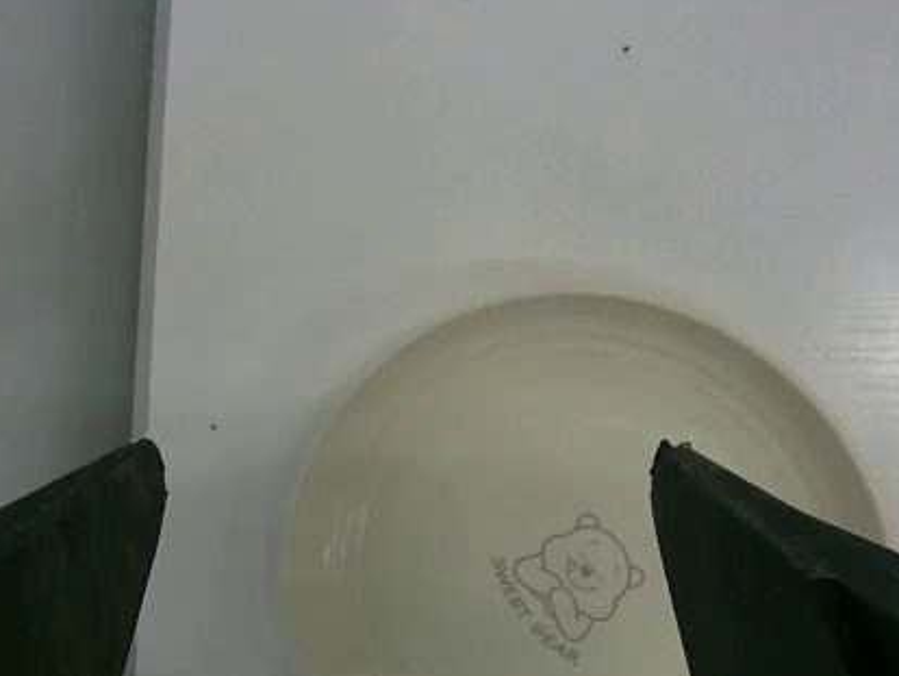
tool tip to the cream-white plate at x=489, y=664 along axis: 1 inch
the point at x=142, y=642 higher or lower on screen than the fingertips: Lower
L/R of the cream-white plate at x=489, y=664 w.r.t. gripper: Right
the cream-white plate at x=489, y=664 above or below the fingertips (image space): Below
